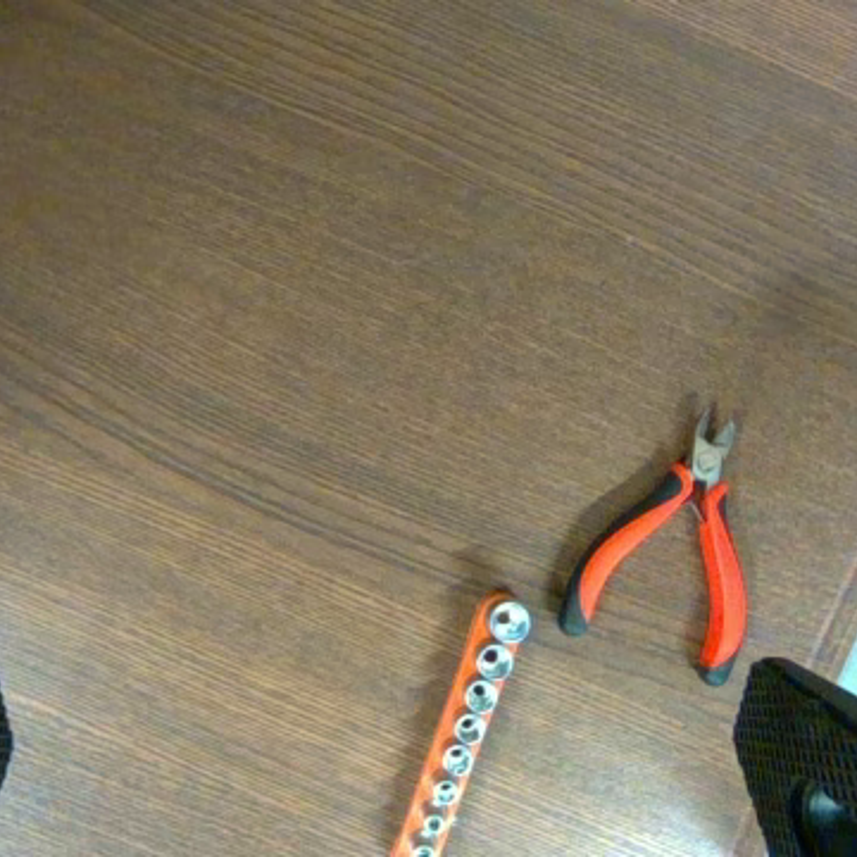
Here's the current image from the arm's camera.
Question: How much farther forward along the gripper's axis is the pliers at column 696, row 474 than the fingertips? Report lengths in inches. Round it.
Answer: The along-axis distance from the fingertips to the pliers at column 696, row 474 works out to 8 in.

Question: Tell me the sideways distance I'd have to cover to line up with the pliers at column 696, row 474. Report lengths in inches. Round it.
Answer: The horizontal offset in the image from the tool tip to the pliers at column 696, row 474 is 5 in to the right.

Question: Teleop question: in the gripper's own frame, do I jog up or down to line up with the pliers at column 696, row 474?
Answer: In the tool frame, pointing straight at the pliers at column 696, row 474 requires the gripper to move down.

